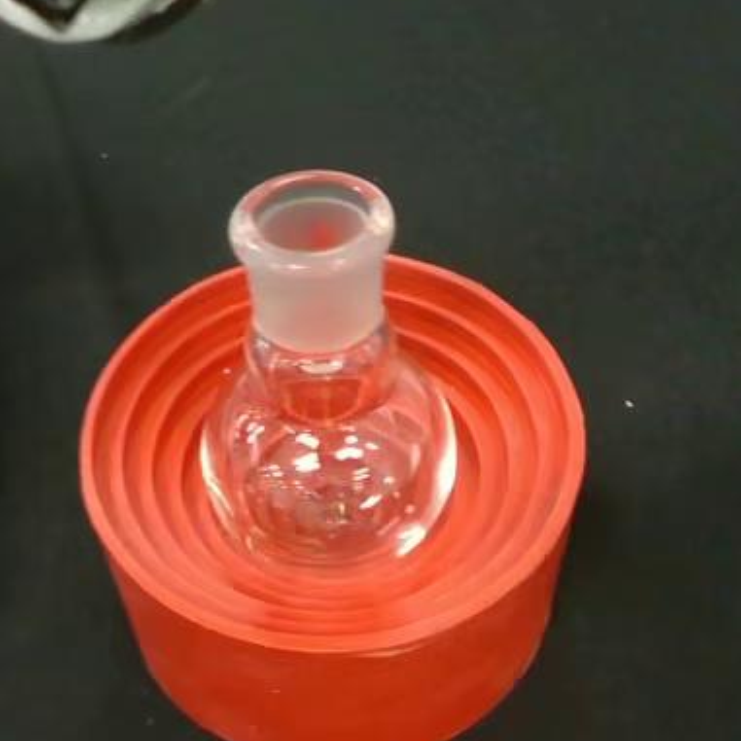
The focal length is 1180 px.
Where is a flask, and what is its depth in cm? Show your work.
Position in the image: (327, 442)
Edge pixels: (272, 179), (351, 564)
Apparent size = √((351 - 272)² + (564 - 179)²) = 393 px
Actual size ≈ 7.3 cm
Distance from the camera = focal length · actual size / apparent size = 1180 · 7.3 / 393 = 21.9 cm
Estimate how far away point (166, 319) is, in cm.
24.3
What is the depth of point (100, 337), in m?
0.309
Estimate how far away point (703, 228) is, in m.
0.318
